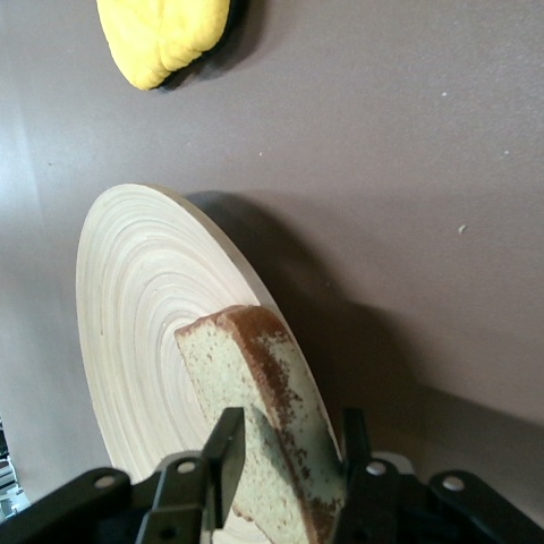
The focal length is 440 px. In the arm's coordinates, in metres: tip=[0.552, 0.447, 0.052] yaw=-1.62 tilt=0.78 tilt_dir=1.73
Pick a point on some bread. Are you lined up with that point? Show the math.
Bread: at (280, 431)
Where the gripper would land if it went straight down: (293, 433)
Error right in the picture ≈ 0.003 m
Error up in the picture ≈ 0.007 m
Picture right, in the arm's axes = (cos(yaw), sin(yaw)) = (cos(-1.62), sin(-1.62)) = (-0.049, -0.999)
Picture up, in the arm's axes = (-sin(yaw), cos(yaw)) = (0.999, -0.049)
Move = error right × picture right + error up × picture up = 0.003 × (-0.049, -0.999) + 0.007 × (0.999, -0.049) = (0.007, -0.003) m
Target = tip + move = (0.552, 0.447) + (0.007, -0.003) = (0.559, 0.444) m
Distance to move = √(0.007² + (-0.003)²) = 0.008 m
Lined up (within 0.02 m)? 0.008 < 0.02, so yes
